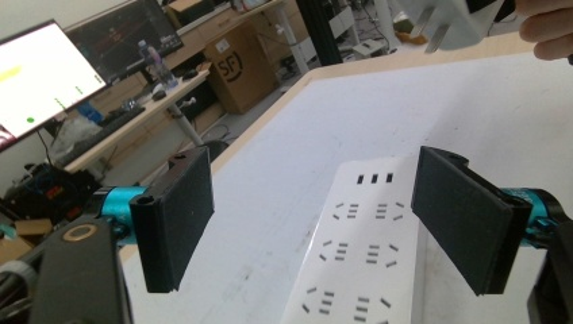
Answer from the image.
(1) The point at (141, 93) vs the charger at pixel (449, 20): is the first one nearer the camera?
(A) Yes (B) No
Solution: B
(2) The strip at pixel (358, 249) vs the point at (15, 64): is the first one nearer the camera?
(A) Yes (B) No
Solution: A
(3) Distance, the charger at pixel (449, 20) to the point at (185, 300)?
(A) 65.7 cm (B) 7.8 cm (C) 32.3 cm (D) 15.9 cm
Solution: C
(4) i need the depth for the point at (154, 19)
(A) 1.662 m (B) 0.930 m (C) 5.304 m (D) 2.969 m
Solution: A
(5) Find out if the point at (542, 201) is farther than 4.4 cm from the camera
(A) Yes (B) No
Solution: A
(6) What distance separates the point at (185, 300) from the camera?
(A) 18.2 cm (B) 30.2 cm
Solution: B
